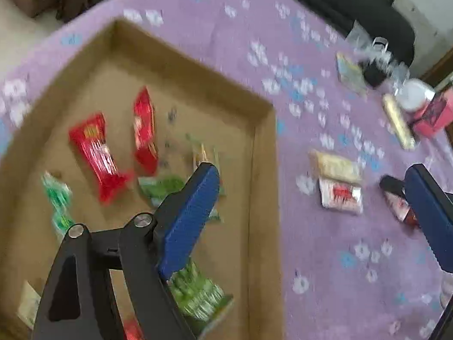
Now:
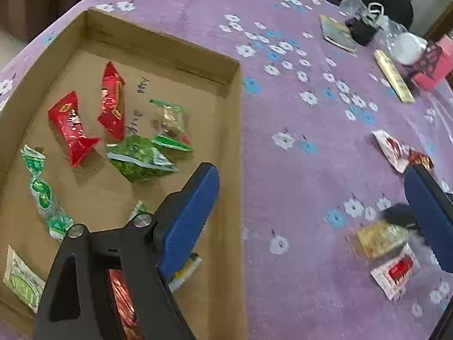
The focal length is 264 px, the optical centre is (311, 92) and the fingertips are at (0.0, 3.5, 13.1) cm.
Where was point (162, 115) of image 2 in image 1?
[197, 152]
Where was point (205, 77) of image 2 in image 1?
[235, 113]
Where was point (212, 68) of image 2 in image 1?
[245, 106]
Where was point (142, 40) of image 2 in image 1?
[174, 63]
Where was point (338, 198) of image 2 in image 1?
[349, 242]
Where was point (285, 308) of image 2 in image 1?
out of view
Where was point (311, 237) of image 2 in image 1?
[326, 277]
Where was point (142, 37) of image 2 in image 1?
[175, 61]
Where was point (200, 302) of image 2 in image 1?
[233, 337]
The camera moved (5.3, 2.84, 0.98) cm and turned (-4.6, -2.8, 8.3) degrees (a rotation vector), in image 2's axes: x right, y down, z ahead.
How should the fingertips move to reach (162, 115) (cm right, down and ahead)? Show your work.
Match in image 1: (197, 152)
Lens distortion: too large to triangulate
Depth ≈ 20.8 cm
Right of the camera ≈ -13.3 cm
Down from the camera ≈ 2.0 cm
From the fingertips = (right, down, depth) - fingertips = (-13.3, 2.0, 20.8) - (0.0, 3.5, 13.1) = (-13.3, -1.5, 7.7) cm
Between the fingers? no
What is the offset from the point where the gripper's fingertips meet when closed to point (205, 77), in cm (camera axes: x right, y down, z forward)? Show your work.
Match in image 1: (235, 113)
Lens distortion: too large to triangulate
Depth ≈ 28.6 cm
Right of the camera ≈ -12.2 cm
Down from the camera ≈ -1.7 cm
From the fingertips = (right, down, depth) - fingertips = (-12.2, -1.7, 28.6) - (0.0, 3.5, 13.1) = (-12.2, -5.2, 15.5) cm
Between the fingers? no
